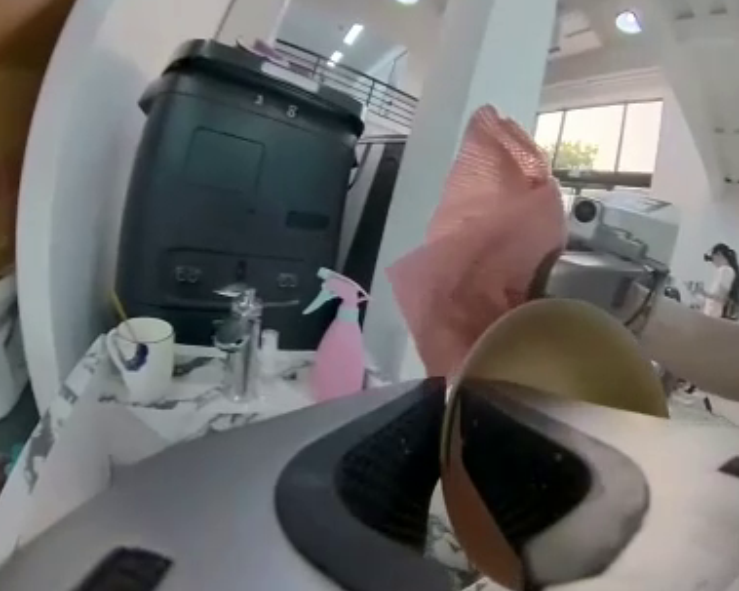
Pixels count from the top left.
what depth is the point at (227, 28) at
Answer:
117.2 cm.
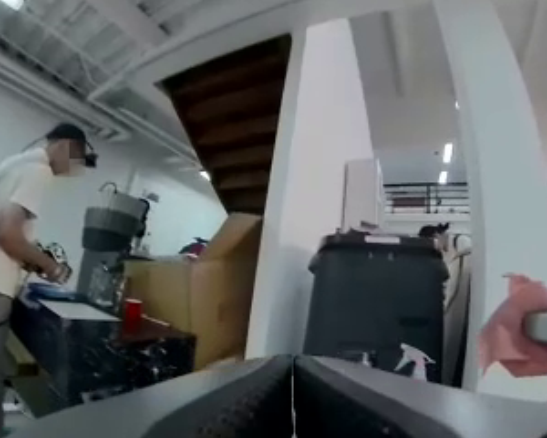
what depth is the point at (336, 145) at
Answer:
208.5 cm.
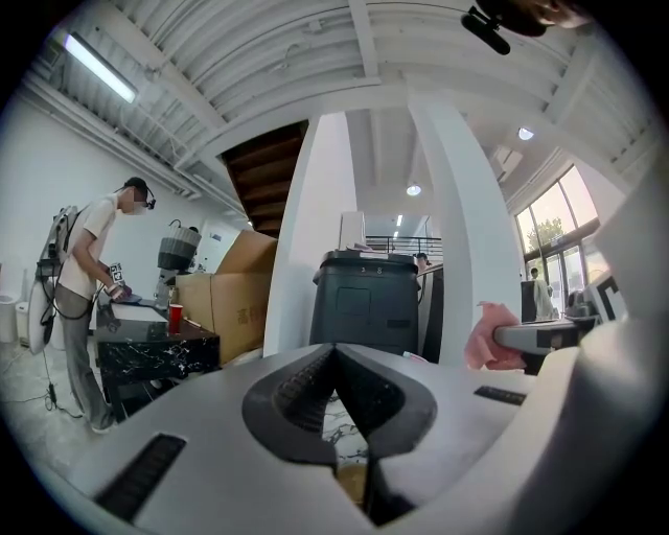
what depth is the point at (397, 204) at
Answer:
513.9 cm.
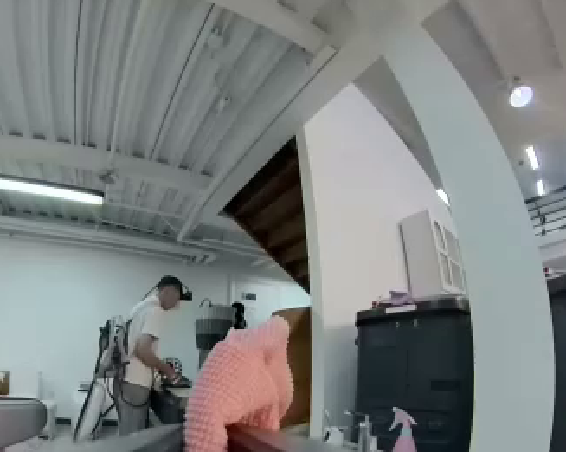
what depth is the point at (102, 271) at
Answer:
308.3 cm.
